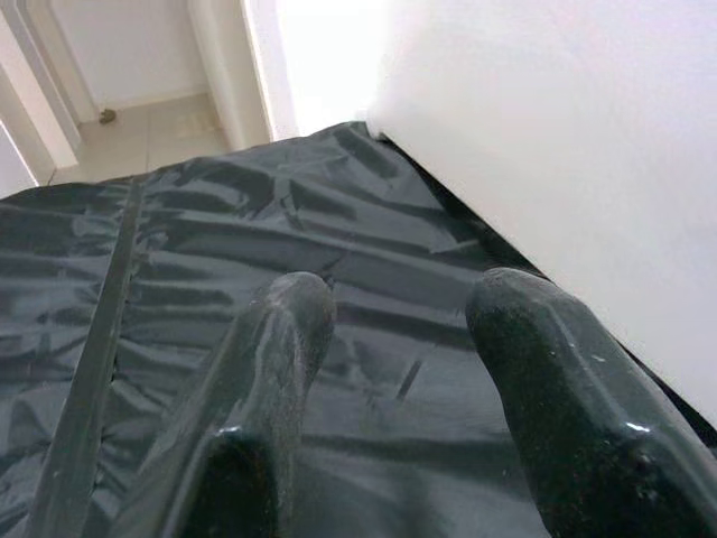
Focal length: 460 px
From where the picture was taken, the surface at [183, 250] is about 35 centimetres away.
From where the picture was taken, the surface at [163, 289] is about 31 centimetres away.
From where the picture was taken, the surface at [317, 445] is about 21 centimetres away.
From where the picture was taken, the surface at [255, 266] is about 33 centimetres away.
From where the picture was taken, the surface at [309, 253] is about 33 centimetres away.
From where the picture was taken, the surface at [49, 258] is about 34 centimetres away.
